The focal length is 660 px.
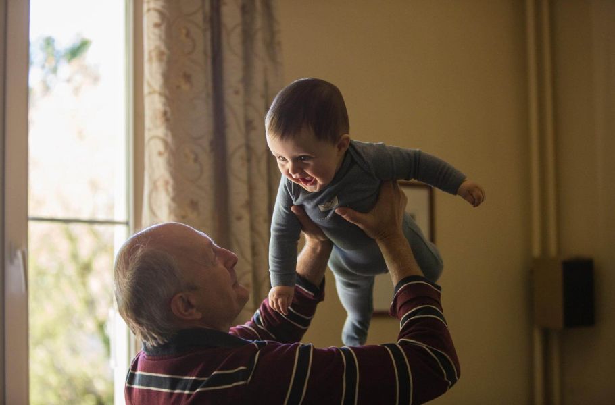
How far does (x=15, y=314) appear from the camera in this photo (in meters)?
2.24

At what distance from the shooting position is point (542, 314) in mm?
3680

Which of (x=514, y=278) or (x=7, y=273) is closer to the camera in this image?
(x=7, y=273)

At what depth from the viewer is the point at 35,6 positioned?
2.44m

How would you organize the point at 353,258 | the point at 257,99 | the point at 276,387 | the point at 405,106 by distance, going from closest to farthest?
1. the point at 276,387
2. the point at 353,258
3. the point at 257,99
4. the point at 405,106

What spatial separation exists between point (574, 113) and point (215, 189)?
88.6 inches

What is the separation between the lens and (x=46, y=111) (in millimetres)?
2471

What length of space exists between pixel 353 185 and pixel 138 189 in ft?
4.65

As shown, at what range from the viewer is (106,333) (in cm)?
260

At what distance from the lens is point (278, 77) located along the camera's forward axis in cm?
273

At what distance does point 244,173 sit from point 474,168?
5.37 feet

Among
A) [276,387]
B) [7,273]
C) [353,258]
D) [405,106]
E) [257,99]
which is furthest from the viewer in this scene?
[405,106]

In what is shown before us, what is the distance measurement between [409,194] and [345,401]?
2.24 meters

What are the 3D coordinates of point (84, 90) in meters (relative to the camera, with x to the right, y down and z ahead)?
(-0.88, -0.44, 2.62)

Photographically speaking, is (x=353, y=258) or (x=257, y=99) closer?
(x=353, y=258)

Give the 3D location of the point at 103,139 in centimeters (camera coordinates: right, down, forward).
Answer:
(-82, -25, 267)

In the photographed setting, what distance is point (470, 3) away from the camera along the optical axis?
3779 millimetres

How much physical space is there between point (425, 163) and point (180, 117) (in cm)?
123

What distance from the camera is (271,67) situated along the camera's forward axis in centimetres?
273

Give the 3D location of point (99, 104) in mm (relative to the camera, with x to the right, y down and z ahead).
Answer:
(-835, -394, 2656)

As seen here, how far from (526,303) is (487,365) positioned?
0.46m

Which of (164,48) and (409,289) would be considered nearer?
(409,289)

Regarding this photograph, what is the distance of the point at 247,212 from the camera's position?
2561 millimetres
